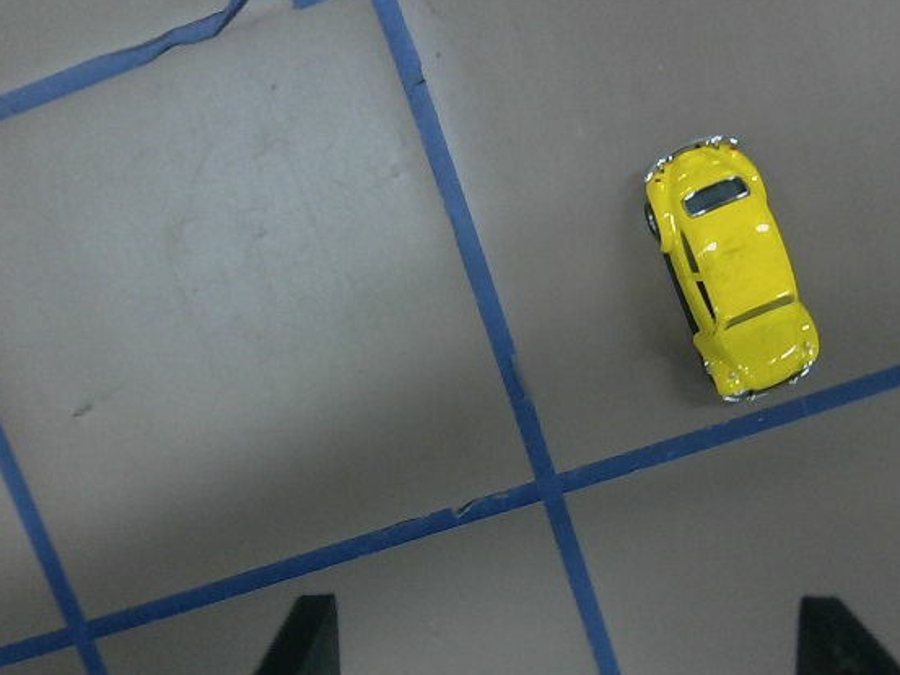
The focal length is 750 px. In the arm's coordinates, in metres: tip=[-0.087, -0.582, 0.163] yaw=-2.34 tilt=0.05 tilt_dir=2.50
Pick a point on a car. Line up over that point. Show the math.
Car: pixel (710, 215)
Going straight down, the gripper lands at: (528, 418)
Gap right in the image ≈ 0.073 m
Gap up in the image ≈ 0.084 m
Image right, in the arm's axes = (cos(yaw), sin(yaw)) = (cos(-2.34), sin(-2.34)) = (-0.696, -0.718)
Image up, in the arm's axes = (-sin(yaw), cos(yaw)) = (0.718, -0.696)
Move = gap right · image right + gap up · image up = 0.073 · (-0.696, -0.718) + 0.084 · (0.718, -0.696) = (0.010, -0.111) m
Goal = tip + move = (-0.087, -0.582) + (0.010, -0.111) = (-0.077, -0.693) m
Length of the move = √(0.010² + (-0.111)²) = 0.111 m
Lined up already (within 0.02 m)? 0.111 ≥ 0.02, so no
